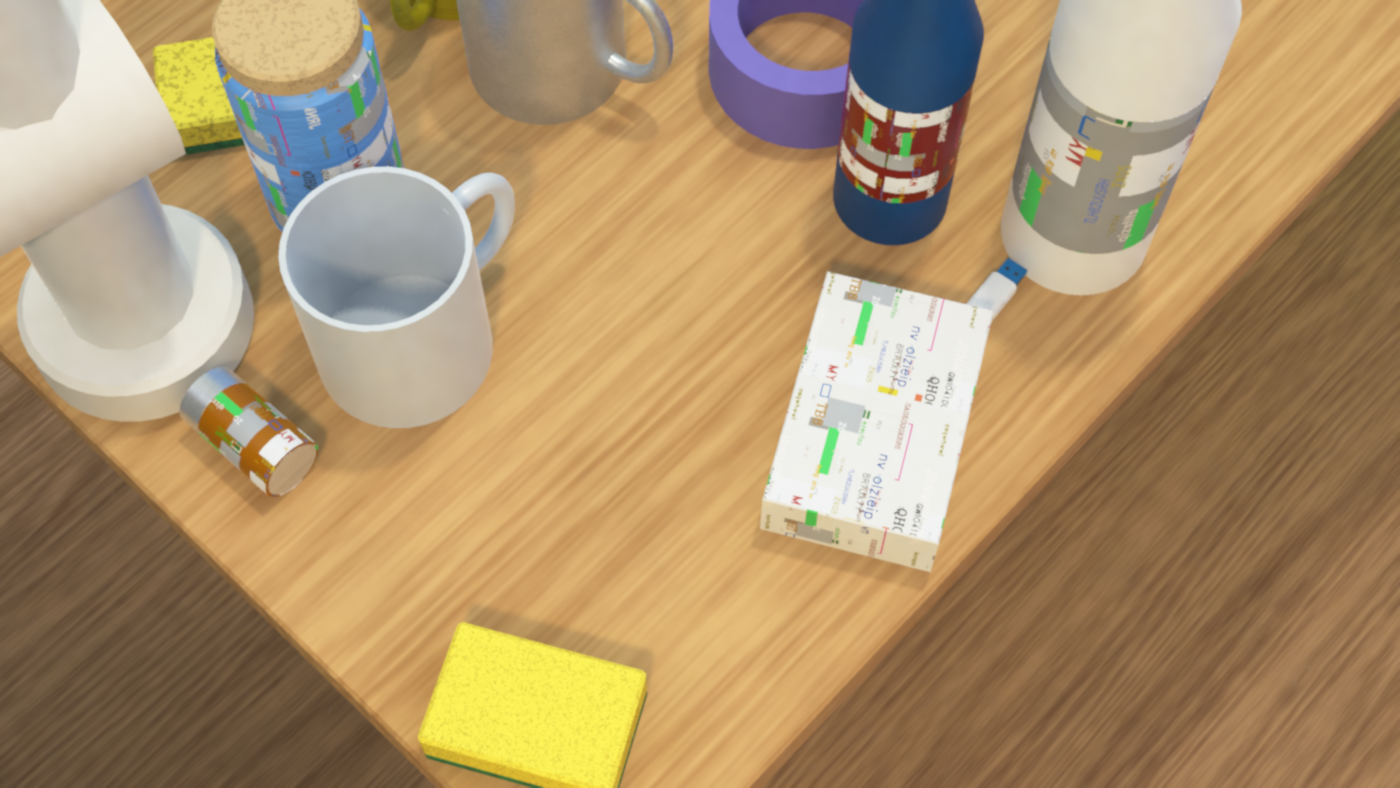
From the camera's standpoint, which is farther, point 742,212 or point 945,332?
point 742,212

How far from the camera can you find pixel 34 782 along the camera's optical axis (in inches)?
70.86

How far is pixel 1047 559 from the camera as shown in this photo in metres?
1.908

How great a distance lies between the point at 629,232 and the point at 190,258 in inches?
8.64

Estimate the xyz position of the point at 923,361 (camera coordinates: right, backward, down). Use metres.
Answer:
(0.106, -0.897, -0.015)

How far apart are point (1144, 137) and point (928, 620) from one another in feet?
3.608

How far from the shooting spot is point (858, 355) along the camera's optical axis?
0.898 meters

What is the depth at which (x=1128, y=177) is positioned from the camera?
2.820 ft

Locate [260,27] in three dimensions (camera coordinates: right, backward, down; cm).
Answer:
(-19.7, -84.5, -16.5)

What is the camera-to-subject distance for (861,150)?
2.977 feet

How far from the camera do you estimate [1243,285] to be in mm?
2055

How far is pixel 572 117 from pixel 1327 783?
116.7cm

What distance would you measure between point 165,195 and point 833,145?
0.350 m

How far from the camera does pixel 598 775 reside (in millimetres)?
812

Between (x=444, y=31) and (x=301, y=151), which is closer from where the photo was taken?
(x=301, y=151)

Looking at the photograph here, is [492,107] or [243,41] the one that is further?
[492,107]

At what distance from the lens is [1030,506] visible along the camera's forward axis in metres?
1.934
